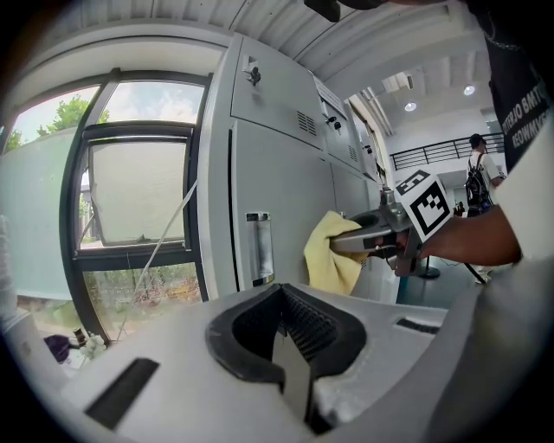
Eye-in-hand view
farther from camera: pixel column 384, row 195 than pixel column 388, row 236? yes
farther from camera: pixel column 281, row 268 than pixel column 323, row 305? yes
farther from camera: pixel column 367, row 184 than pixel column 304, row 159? yes
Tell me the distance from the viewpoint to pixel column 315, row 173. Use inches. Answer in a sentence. The depth is 11.9 inches.
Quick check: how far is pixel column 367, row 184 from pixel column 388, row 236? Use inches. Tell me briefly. Close to 19.4 inches.
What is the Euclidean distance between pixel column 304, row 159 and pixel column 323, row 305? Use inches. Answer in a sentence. I'd say 11.5 inches.
